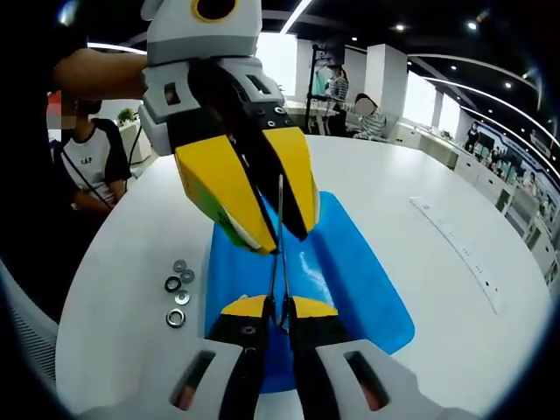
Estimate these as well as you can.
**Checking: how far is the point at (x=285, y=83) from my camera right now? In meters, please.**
That's 3.328 m.

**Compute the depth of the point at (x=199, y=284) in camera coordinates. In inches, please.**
6.1 in, roughly.

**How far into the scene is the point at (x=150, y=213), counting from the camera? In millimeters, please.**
I'd say 237 mm.

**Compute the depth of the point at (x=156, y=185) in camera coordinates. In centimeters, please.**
30.4 cm.

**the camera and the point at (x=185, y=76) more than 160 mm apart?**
no

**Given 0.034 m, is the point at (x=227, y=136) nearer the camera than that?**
no

